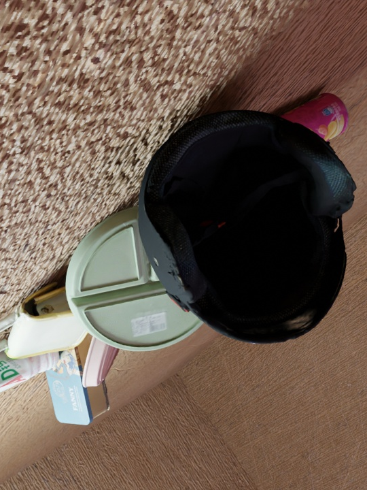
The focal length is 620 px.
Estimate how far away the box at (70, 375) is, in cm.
109.8
